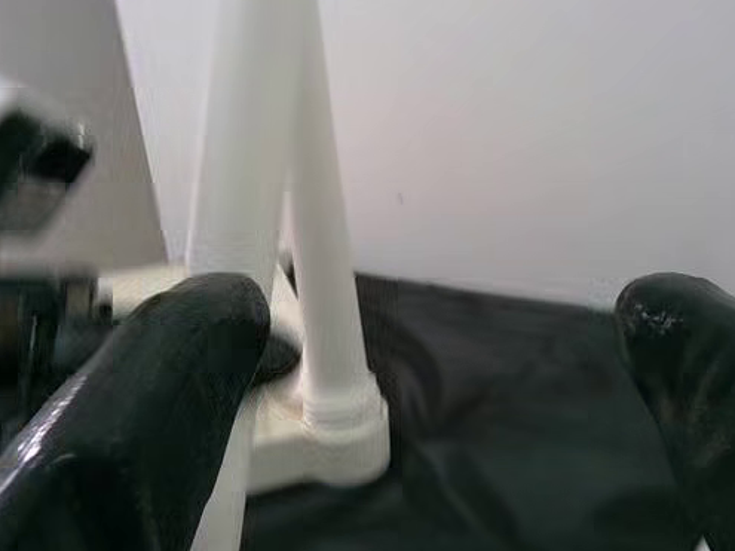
**Question:** Give me the depth of the socket at (322,441).
**Answer:** roughly 0.375 m

**Question:** I want to know how far point (143,388) is from point (244,364).
**Answer:** roughly 0.024 m

**Question:** between point (594,92) and point (707,366) which is further from camera
**Answer:** point (594,92)

**Question:** So how far away from us is point (667,76) in this picture?
**Answer:** roughly 0.459 m

**Question:** Give the depth of point (714,407) relative to the camera.
**Answer:** roughly 0.072 m

**Question:** Depth of point (143,388) from the viewer?
**Answer:** roughly 0.067 m

**Question:** Give the depth of point (244,364) relative to the camera.
**Answer:** roughly 0.090 m

